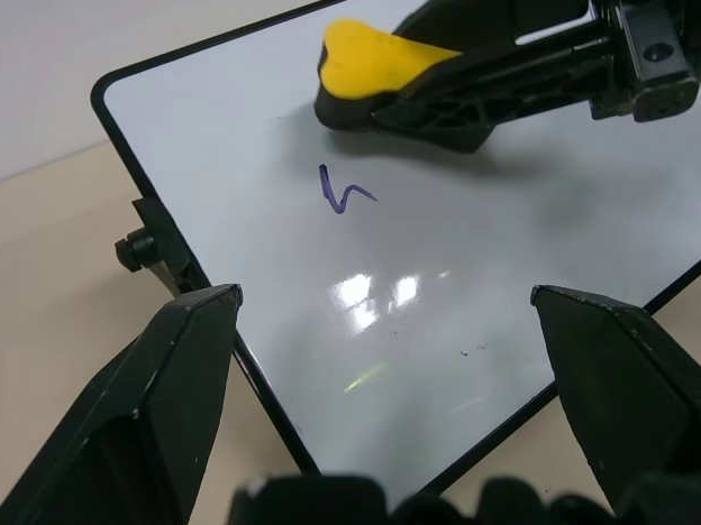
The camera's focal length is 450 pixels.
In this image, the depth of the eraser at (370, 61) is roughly 6.1 inches.
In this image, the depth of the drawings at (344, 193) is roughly 6.9 inches.
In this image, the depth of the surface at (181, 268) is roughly 6.0 inches.
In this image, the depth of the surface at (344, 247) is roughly 6.6 inches.
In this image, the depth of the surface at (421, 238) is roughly 6.8 inches.
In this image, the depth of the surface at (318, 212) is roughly 6.7 inches.
